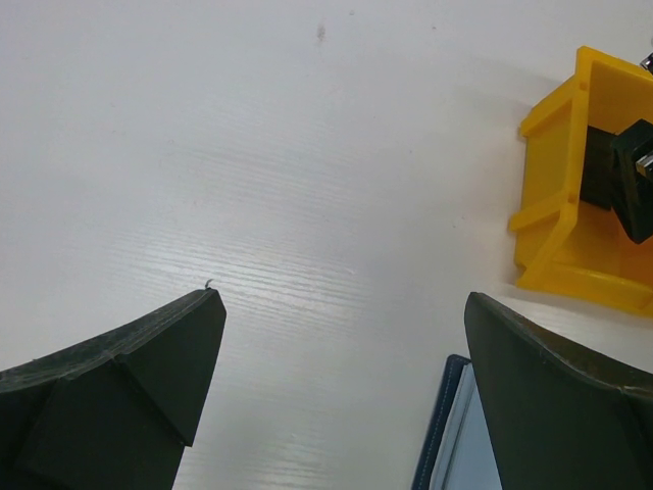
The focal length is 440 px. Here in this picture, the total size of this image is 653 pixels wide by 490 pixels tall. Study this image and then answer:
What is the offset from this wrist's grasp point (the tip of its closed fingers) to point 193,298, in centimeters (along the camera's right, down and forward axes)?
(-4.4, -0.2, -1.6)

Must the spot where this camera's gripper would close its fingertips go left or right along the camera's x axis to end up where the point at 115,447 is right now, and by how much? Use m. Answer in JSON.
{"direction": "left", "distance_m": 0.046}

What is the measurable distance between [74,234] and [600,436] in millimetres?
326

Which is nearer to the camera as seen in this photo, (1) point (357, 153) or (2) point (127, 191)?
(2) point (127, 191)

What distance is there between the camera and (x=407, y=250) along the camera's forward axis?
34.2 cm

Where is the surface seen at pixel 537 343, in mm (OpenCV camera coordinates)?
(45, 21, 92)

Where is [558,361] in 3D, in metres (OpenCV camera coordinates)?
(0.045, 0.023, 0.082)

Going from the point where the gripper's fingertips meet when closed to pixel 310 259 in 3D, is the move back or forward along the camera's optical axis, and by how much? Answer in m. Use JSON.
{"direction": "forward", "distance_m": 0.180}

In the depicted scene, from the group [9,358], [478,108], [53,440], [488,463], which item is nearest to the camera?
[53,440]

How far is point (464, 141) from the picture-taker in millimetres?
370

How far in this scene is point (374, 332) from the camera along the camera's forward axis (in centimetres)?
32.4

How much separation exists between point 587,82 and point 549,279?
0.475 ft

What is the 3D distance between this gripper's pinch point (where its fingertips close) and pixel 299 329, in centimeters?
17.4

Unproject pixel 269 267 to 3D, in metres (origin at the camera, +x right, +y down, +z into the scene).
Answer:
(-0.040, 0.017, 0.323)

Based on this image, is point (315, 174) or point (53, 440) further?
point (315, 174)

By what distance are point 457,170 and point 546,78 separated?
138mm

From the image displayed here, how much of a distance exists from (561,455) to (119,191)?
316mm

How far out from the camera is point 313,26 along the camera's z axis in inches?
14.69

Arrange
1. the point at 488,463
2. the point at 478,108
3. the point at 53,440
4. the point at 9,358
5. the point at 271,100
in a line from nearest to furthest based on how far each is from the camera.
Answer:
the point at 53,440 < the point at 9,358 < the point at 488,463 < the point at 271,100 < the point at 478,108

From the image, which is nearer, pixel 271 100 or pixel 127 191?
pixel 127 191

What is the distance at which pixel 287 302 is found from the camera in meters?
0.319

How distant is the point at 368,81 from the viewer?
1.212ft

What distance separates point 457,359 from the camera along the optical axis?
32.7cm

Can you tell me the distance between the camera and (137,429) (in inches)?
3.78

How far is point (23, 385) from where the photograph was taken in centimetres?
7.2

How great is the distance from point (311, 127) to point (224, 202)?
91 mm

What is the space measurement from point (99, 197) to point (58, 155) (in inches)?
1.62
